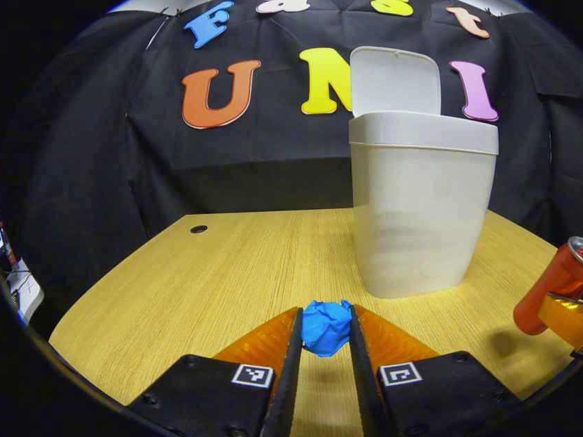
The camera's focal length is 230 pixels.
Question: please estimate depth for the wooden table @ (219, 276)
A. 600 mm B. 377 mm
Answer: B.

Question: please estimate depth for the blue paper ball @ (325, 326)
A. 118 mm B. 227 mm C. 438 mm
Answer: A.

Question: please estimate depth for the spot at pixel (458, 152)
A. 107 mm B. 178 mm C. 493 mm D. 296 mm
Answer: B.

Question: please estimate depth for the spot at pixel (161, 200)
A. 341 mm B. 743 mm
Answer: B.

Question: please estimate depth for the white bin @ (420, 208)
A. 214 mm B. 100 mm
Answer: A.

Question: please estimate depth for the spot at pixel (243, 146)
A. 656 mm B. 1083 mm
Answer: A.

